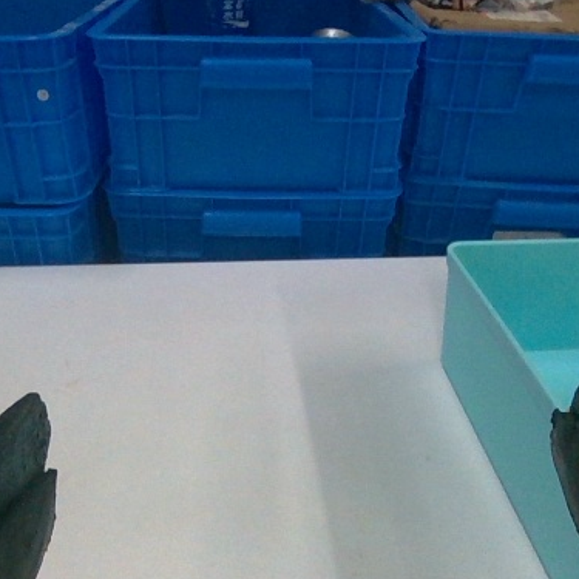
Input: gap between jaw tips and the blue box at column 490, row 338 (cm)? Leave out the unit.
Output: 32.1
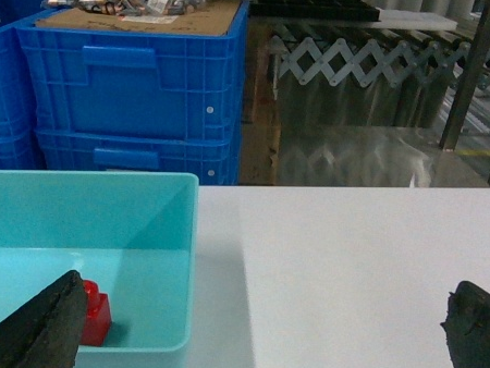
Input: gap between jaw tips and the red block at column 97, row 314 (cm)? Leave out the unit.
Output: 31.0
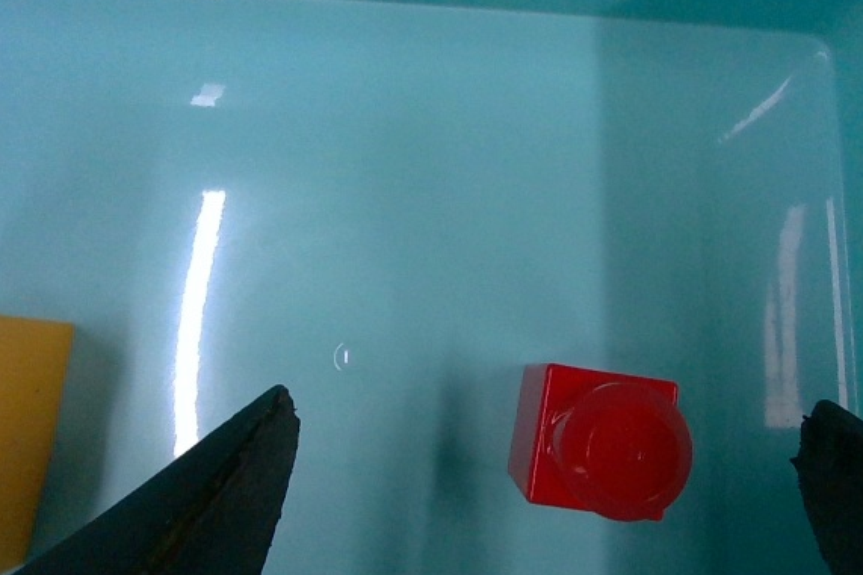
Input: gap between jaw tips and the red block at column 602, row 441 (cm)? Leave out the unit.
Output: 2.3
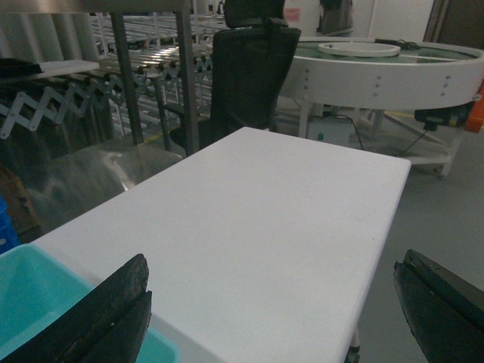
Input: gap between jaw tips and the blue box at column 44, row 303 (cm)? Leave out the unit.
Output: 36.5
